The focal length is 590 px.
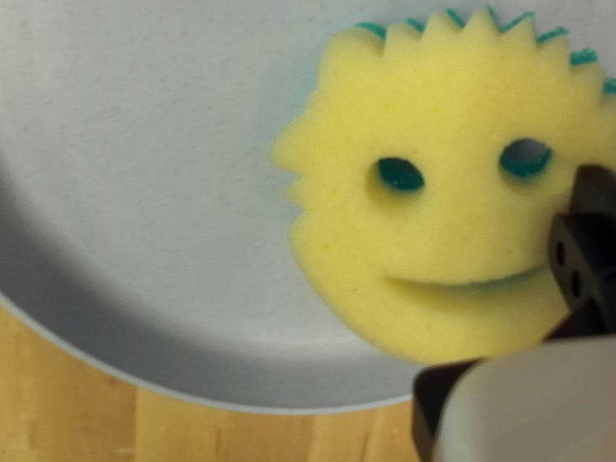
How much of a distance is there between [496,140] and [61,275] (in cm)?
14.4

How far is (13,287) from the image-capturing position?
189mm

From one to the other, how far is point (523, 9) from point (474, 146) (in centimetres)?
6.8

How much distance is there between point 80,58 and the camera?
0.179 meters

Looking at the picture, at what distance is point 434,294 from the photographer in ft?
0.548

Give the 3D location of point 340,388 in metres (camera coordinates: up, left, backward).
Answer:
(-0.059, -0.013, -0.224)

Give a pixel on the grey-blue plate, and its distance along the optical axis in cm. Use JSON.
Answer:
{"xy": [119, 145], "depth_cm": 19.1}

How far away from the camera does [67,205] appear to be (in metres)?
0.198

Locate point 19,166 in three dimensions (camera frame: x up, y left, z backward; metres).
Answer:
(0.020, 0.087, -0.191)

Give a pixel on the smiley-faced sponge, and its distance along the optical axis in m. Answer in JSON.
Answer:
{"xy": [431, 224], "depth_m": 0.156}

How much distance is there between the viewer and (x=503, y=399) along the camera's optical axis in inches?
2.74

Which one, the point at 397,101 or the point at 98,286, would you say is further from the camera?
the point at 98,286

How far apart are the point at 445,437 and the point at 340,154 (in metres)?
0.094

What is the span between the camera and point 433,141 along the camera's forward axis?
147 mm

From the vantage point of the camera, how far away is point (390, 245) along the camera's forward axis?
16.1cm

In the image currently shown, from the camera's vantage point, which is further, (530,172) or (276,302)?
(276,302)

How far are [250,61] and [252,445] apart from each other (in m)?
0.160

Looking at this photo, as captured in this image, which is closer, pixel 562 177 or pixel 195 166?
pixel 562 177

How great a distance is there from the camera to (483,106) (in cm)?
14.1
